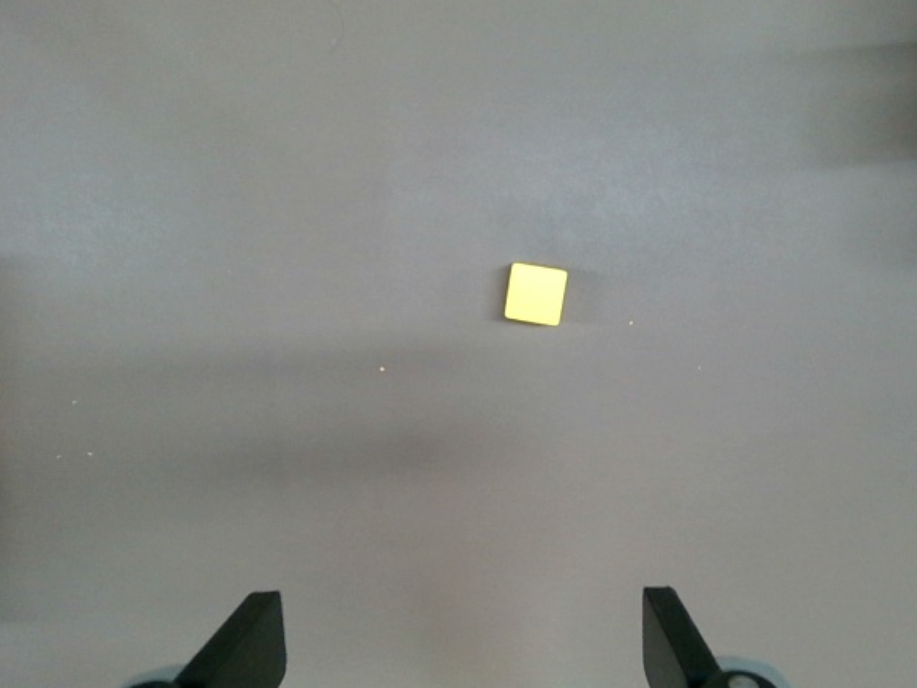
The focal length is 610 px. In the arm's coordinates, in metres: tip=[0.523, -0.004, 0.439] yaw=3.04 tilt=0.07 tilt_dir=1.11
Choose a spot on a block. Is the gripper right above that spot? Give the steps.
Block: at (537, 295)
Spot straight below the gripper: (499, 358)
Gap right in the picture ≈ 0.036 m
Gap up in the picture ≈ 0.062 m
Picture right, in the arm's axes = (cos(yaw), sin(yaw)) = (cos(3.04), sin(3.04)) = (-0.995, 0.101)
Picture up, in the arm's axes = (-sin(yaw), cos(yaw)) = (-0.101, -0.995)
Move = gap right × picture right + gap up × picture up = 0.036 × (-0.995, 0.101) + 0.062 × (-0.101, -0.995) = (-0.042, -0.058) m
Target = tip + move = (0.523, -0.004) + (-0.042, -0.058) = (0.481, -0.062) m
Distance to move = √((-0.042)² + (-0.058)²) = 0.072 m
Lined up (within 0.02 m)? 0.072 ≥ 0.02, so no
